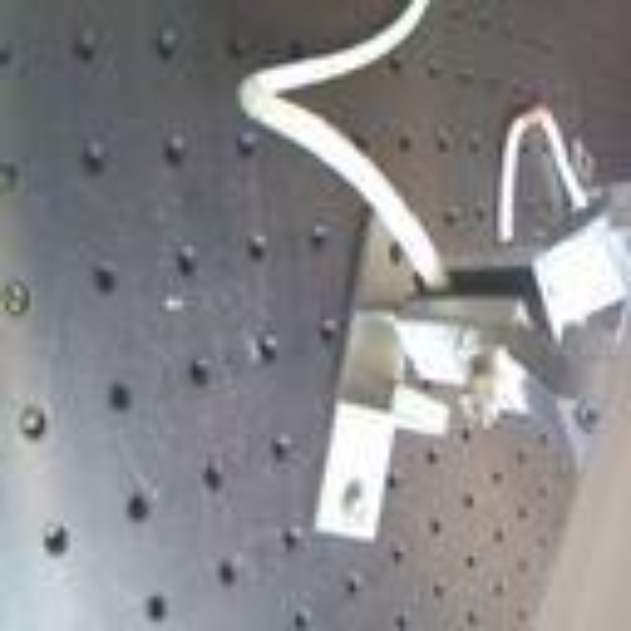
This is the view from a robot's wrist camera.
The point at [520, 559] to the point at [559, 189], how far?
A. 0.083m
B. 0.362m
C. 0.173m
C
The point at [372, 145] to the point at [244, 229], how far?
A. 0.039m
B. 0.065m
B
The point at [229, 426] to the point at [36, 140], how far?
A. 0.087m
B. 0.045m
A
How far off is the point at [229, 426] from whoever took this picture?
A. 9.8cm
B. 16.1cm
B
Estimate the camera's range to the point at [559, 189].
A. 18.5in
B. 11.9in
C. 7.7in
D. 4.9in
B
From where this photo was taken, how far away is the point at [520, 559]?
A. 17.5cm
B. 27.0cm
B
